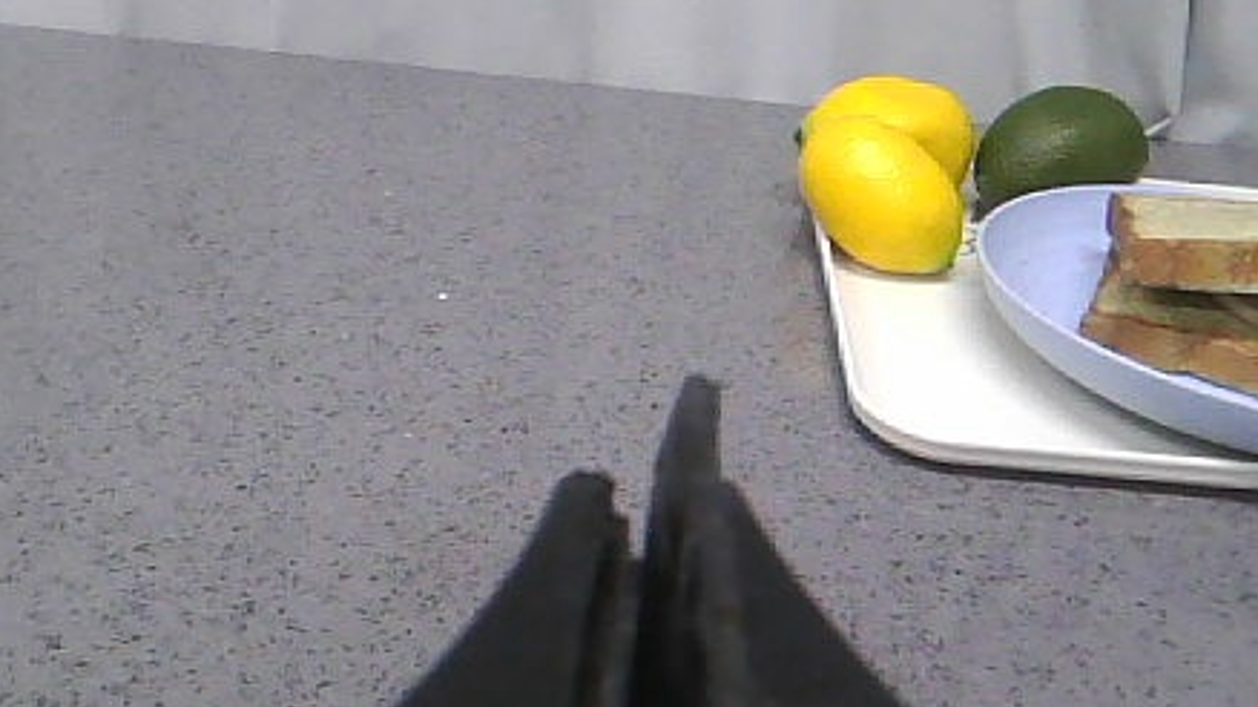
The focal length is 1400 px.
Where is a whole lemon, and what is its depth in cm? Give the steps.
Pixel: (886, 205)
Opposite edges: (798, 168), (959, 222)
Apparent span = √((959 - 798)² + (222 - 168)²) = 170 px
Actual span ≈ 7.3 cm
Distance = focal length × actual span / apparent span = 1400 × 7.3 / 170 = 60.1 cm
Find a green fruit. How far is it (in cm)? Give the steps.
Pixel: (1058, 136)
Opposite edges: (979, 157), (1139, 123)
Apparent span = √((1139 - 979)² + (157 - 123)²) = 164 px
Actual span ≈ 7.5 cm
Distance = focal length × actual span / apparent span = 1400 × 7.5 / 164 = 64.0 cm
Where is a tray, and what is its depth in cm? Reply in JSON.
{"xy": [943, 380], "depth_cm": 54.1}
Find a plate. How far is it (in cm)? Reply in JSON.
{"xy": [1046, 237], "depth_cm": 62.6}
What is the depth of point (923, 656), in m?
0.40
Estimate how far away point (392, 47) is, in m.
0.80
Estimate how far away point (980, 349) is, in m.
0.57
